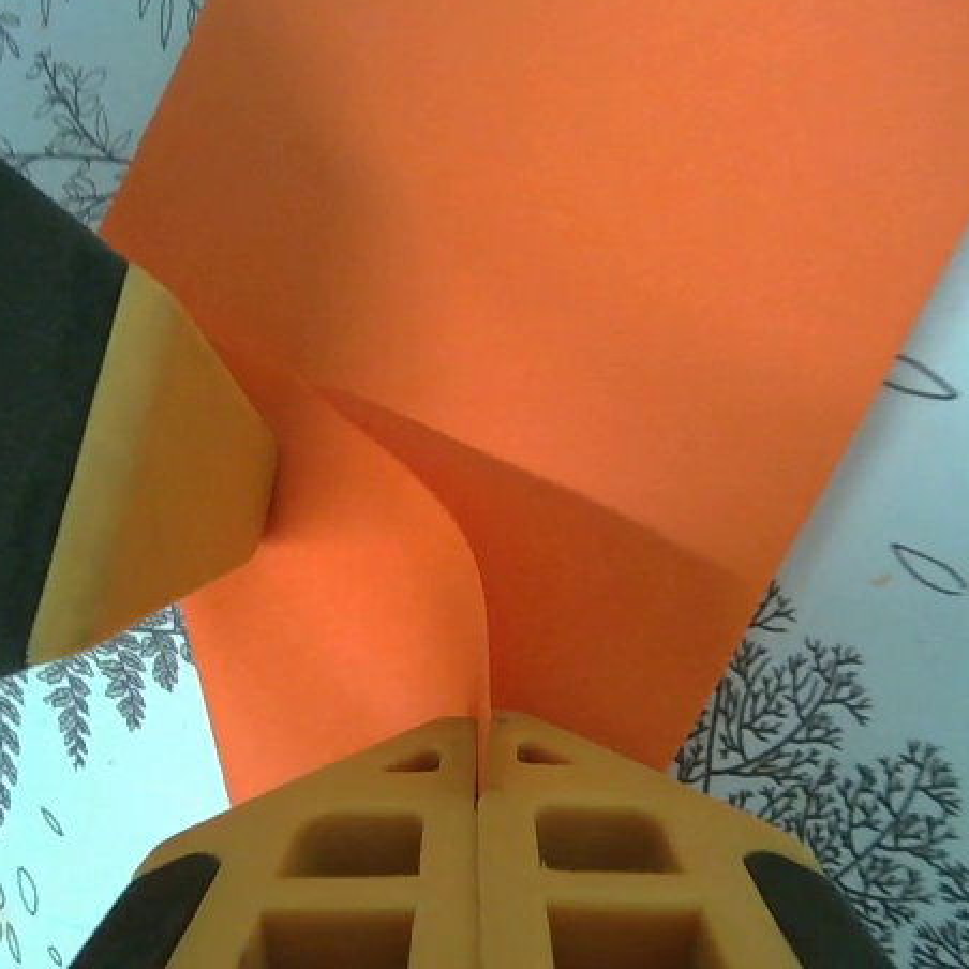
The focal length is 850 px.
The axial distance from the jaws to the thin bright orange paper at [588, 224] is 28mm.
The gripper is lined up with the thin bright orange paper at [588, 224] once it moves 12mm right and 53mm up.
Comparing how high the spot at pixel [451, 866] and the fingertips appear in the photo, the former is lower.
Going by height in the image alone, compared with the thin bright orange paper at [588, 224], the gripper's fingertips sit lower.
